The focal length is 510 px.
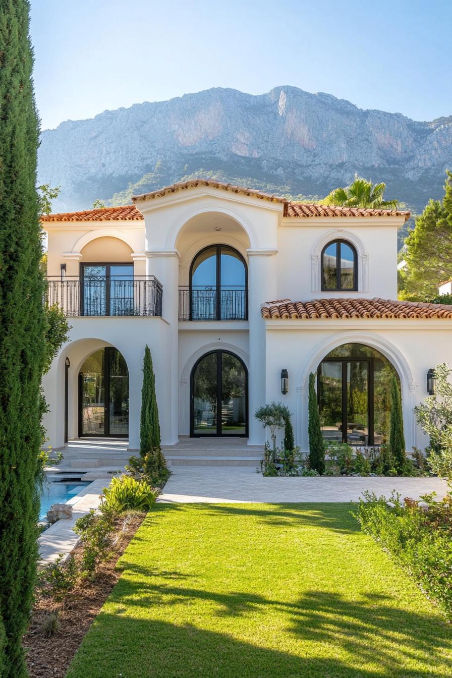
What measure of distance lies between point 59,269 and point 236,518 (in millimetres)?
13226

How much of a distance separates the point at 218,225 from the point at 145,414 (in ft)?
26.3

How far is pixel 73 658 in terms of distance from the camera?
15.6 feet

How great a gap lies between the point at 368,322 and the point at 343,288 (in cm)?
371

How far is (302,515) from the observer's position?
9695 millimetres

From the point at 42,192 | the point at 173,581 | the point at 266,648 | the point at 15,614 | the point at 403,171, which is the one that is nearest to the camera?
the point at 15,614

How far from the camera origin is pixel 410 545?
6.64m

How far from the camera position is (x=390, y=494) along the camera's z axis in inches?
444

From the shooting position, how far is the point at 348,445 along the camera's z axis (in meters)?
15.0

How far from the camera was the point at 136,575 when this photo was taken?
6777 mm

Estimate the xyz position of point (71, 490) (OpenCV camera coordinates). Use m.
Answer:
(-4.06, 3.98, 13.33)

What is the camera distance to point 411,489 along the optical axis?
11883mm

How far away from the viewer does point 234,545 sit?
7961 mm

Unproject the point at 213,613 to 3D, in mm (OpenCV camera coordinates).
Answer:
(-143, 3062, 5637)

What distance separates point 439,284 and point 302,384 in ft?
74.7

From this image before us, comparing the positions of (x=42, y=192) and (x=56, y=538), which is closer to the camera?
(x=56, y=538)

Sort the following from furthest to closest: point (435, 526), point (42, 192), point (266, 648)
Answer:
point (42, 192)
point (435, 526)
point (266, 648)

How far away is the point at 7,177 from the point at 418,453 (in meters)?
13.6

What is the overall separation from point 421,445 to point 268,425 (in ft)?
15.5

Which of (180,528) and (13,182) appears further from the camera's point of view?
(180,528)

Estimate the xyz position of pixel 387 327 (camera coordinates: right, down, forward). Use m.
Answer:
(5.07, -0.36, 15.84)

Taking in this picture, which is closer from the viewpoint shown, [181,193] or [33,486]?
[33,486]

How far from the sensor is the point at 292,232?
62.7 ft
